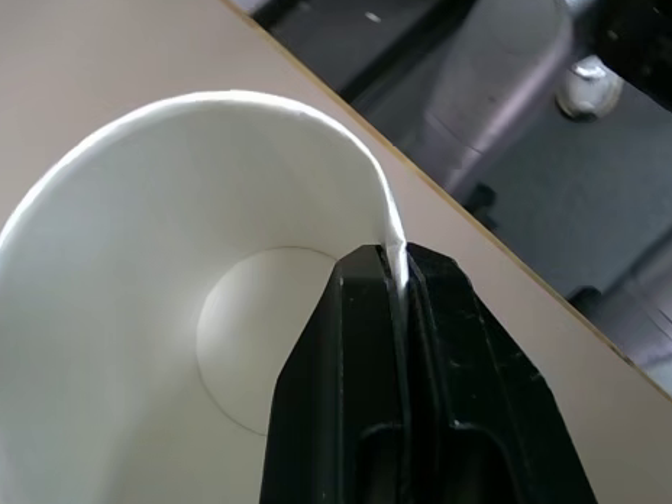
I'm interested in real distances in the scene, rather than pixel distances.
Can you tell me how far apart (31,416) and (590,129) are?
1015 millimetres

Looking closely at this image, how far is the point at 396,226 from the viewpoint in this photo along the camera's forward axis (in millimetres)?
90

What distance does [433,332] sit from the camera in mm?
69

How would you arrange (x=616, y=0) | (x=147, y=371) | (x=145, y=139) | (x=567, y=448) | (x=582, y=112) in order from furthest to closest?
1. (x=582, y=112)
2. (x=616, y=0)
3. (x=147, y=371)
4. (x=145, y=139)
5. (x=567, y=448)

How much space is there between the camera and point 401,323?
2.94 inches

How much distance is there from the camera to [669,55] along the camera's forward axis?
0.380m

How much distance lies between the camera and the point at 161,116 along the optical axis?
3.24 inches

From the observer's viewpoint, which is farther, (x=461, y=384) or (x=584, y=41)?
(x=584, y=41)

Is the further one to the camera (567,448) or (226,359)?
(226,359)

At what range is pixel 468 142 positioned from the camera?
1.926ft

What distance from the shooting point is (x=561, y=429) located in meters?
0.062

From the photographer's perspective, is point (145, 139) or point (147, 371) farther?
point (147, 371)

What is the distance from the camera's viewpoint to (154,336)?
135mm

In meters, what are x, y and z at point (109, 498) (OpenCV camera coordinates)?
(-0.041, 0.044, 0.103)

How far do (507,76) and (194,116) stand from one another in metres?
0.456

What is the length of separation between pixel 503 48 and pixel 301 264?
39.5 centimetres

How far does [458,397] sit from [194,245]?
8.7 cm

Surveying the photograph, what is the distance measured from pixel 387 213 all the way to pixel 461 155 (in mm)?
548

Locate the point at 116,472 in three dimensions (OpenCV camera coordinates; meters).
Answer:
(-0.042, 0.042, 0.109)

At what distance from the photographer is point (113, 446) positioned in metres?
0.113

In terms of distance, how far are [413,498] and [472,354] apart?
0.064ft

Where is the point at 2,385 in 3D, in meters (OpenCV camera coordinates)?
(-0.053, 0.021, 0.089)

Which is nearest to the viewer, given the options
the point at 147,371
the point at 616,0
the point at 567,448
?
the point at 567,448
